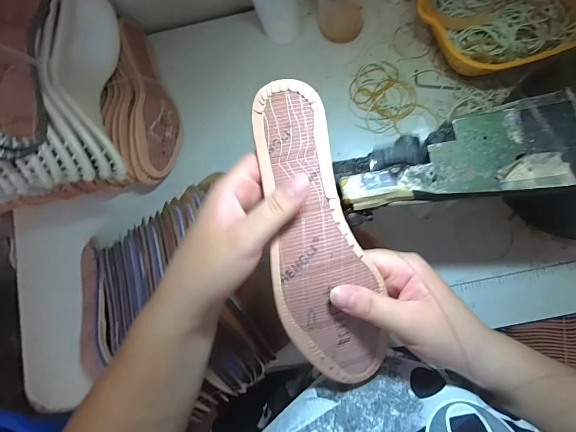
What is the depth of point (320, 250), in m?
0.230
